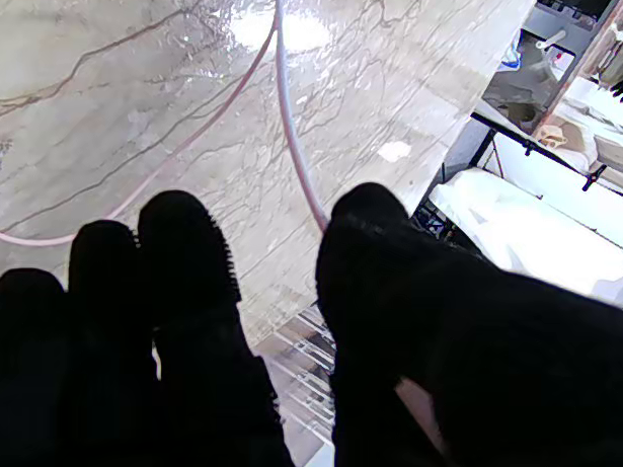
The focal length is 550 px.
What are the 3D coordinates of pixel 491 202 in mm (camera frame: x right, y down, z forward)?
(1286, -224, 4213)

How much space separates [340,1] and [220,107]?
11.4 centimetres

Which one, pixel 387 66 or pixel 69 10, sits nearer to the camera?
pixel 69 10

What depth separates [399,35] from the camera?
478mm

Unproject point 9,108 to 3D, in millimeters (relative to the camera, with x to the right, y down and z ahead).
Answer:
(-115, -47, 199)

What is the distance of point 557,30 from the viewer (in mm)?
2352

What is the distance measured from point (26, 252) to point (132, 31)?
0.113 meters

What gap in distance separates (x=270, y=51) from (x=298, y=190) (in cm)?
17.7

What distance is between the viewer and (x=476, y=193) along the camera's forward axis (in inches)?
165.16

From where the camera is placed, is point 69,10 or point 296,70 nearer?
point 69,10

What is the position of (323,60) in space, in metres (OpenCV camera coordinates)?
(0.007, -0.119, 0.388)

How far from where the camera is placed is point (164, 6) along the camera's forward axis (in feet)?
0.781

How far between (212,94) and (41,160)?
0.354ft

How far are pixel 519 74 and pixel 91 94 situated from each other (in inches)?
88.72

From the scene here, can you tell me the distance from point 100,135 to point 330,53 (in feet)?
0.643

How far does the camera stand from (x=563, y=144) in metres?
2.152

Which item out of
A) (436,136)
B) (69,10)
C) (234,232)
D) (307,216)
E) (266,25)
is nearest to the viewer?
(69,10)

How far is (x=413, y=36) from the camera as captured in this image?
1.655ft

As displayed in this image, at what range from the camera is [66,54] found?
0.208m

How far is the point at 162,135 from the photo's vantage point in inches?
11.27

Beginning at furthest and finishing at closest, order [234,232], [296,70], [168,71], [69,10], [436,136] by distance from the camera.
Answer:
[436,136] → [234,232] → [296,70] → [168,71] → [69,10]

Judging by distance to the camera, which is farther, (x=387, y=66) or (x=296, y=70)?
(x=387, y=66)

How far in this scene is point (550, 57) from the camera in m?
2.325
